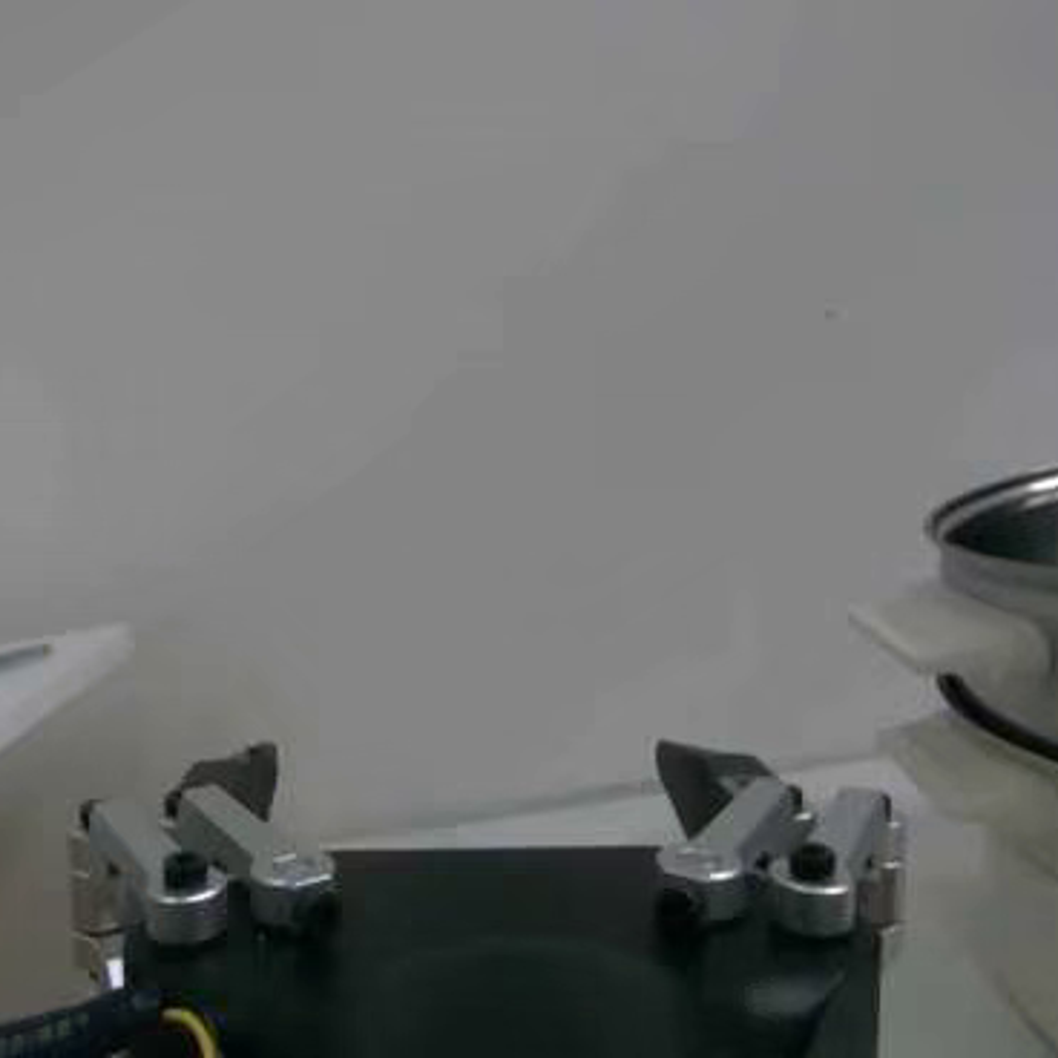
Depth estimate for the handle at (x=944, y=633), please.
=> 35.4cm
Can you estimate how long the handle at (x=944, y=633) is?
=> 7.2cm
